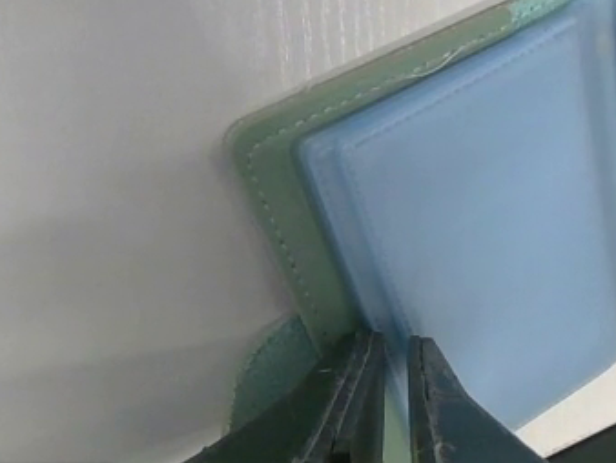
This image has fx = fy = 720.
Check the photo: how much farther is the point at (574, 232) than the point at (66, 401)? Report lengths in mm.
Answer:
25 mm
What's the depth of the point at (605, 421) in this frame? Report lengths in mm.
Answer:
207 mm
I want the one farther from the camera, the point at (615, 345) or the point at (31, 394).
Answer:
The point at (615, 345)
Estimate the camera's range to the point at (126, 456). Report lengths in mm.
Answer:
142 mm
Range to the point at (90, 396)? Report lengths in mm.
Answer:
133 mm
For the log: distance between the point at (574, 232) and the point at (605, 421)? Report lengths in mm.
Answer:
83 mm
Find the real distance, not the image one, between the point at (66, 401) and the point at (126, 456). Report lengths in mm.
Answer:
18 mm
